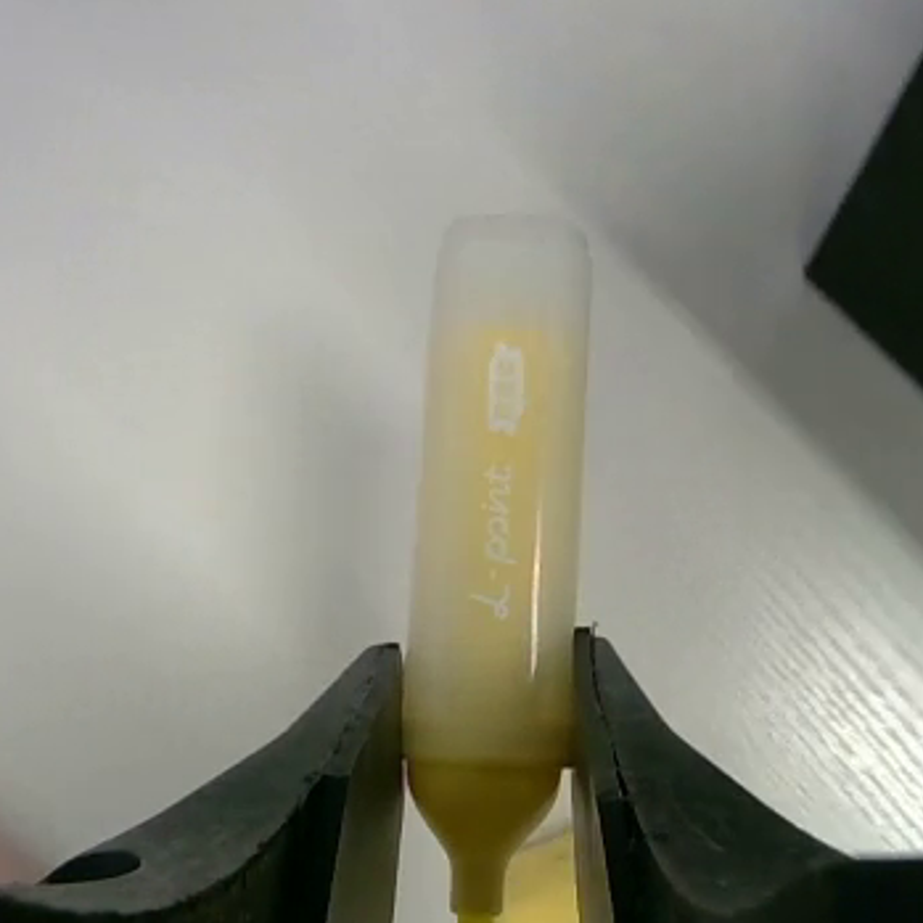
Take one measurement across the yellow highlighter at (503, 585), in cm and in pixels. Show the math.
Physical span: about 2.3 cm
Edge pixels: (413, 582), (574, 588)
Span in pixels = sqrt((574 - 413)^2 + (588 - 582)^2) = 161 px
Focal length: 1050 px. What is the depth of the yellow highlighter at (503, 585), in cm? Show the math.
Depth = focal length * physical span / span in pixels = 1050 * 2.3 / 161 = 15.0 cm
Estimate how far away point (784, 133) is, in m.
0.251
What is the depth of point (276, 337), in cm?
24.1
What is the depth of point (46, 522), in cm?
23.2
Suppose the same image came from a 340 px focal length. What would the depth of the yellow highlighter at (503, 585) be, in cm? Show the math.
Depth = focal length * physical span / span in pixels = 340 * 2.3 / 161 = 4.9 cm
